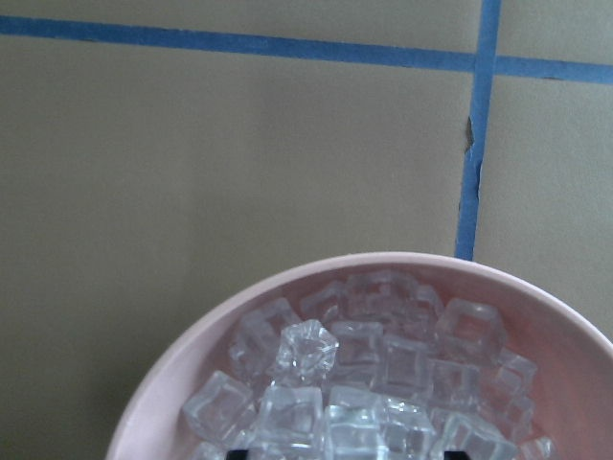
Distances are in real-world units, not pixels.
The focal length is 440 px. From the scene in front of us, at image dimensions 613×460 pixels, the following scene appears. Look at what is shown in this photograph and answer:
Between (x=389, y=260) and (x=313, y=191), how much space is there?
0.11m

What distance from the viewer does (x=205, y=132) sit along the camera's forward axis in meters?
0.24

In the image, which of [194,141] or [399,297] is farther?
[194,141]

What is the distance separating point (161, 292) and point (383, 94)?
6.42 inches

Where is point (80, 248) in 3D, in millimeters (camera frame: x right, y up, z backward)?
(-125, -11, -245)

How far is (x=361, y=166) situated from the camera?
9.50 inches

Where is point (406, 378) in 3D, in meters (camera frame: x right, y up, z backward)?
(0.043, -0.065, -0.193)

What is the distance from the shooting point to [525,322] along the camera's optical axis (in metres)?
0.18

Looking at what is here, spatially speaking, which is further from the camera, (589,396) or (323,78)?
(323,78)

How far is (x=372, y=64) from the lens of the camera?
23.8 centimetres

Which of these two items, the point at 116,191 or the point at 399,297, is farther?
the point at 116,191

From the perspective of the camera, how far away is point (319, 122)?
0.789 feet

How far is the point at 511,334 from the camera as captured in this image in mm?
196

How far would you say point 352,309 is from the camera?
0.643 ft

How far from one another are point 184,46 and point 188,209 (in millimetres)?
88

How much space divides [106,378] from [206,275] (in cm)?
8.1

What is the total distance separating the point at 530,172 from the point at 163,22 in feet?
0.70

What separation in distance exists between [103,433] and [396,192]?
0.697 feet

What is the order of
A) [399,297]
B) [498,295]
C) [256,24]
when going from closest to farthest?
1. [498,295]
2. [399,297]
3. [256,24]

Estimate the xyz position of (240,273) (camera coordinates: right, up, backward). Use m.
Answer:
(-0.037, -0.025, -0.245)

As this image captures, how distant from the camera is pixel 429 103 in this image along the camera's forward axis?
0.24 m

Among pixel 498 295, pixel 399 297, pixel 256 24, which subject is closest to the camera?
pixel 498 295

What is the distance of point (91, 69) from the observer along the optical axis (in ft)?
0.79
